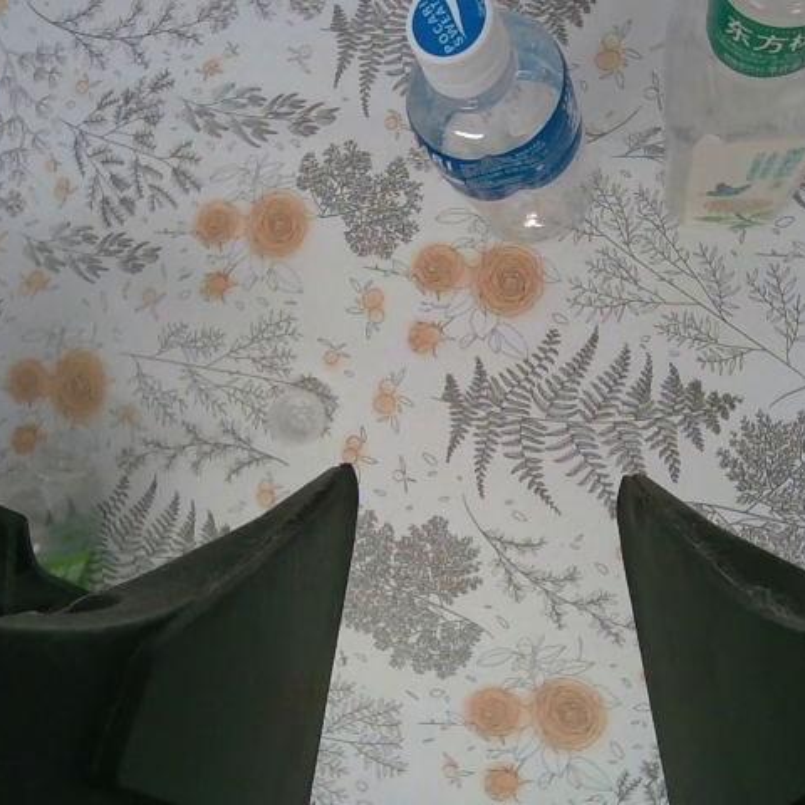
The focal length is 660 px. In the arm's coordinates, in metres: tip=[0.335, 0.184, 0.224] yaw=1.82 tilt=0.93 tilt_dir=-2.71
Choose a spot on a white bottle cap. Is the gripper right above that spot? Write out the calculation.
White bottle cap: at (460, 41)
Where the gripper would land: (587, 450)
Error right in the picture ≈ -0.022 m
Error up in the picture ≈ 0.133 m
Picture right, in the arm's axes = (cos(yaw), sin(yaw)) = (cos(1.82), sin(1.82)) = (-0.247, 0.969)
Picture up, in the arm's axes = (-sin(yaw), cos(yaw)) = (-0.969, -0.247)
Move = error right × picture right + error up × picture up = -0.022 × (-0.247, 0.969) + 0.133 × (-0.969, -0.247) = (-0.123, -0.054) m
Goal = tip + move = (0.335, 0.184) + (-0.123, -0.054) = (0.212, 0.130) m
Length of the move = √((-0.123)² + (-0.054)²) = 0.134 m
Lined up (within 0.02 m)? 0.134 ≥ 0.02, so no
